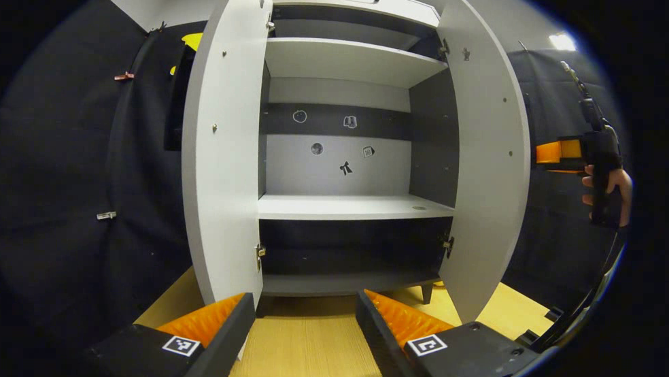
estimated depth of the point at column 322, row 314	49.0 centimeters.
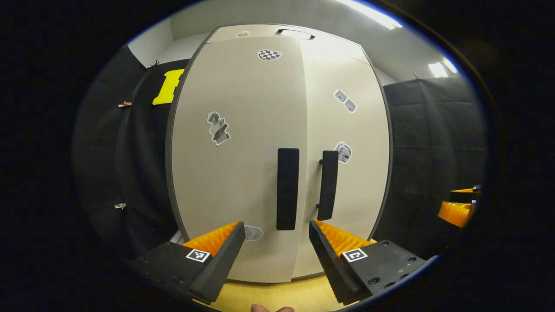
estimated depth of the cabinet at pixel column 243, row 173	21.7 centimeters.
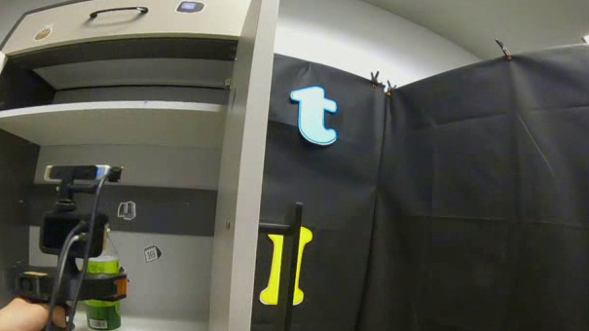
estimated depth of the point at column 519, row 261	63.3 centimeters.
